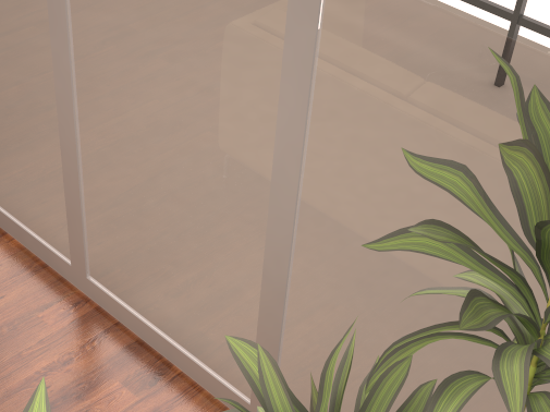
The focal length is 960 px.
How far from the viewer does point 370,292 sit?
8.82 feet

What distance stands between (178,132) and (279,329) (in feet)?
2.28

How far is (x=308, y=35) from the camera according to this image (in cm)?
246

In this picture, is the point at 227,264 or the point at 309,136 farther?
the point at 227,264

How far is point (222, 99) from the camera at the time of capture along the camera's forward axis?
2.80 m

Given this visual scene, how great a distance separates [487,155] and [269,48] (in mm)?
671

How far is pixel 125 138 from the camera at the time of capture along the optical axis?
3.23 meters

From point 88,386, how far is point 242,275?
34.2 inches

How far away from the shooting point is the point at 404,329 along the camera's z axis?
8.71 feet

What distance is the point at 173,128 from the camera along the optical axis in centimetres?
302

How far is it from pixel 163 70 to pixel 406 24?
3.04 ft

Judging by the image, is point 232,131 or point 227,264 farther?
point 227,264

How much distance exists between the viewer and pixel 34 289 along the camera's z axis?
12.9 feet

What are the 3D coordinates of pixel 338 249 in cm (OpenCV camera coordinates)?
(18, 12, 271)

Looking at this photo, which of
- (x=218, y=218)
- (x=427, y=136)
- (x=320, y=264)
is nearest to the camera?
(x=427, y=136)

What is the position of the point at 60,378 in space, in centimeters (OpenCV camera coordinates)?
(-81, 65, 355)

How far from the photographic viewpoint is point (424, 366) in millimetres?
2659

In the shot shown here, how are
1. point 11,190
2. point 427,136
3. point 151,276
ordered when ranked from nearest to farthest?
point 427,136 < point 151,276 < point 11,190

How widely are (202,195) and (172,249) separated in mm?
330

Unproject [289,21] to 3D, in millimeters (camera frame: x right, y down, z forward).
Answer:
(32, -453, 2486)

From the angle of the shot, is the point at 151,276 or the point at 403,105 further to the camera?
the point at 151,276

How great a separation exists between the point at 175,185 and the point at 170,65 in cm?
42

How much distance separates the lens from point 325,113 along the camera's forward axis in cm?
254
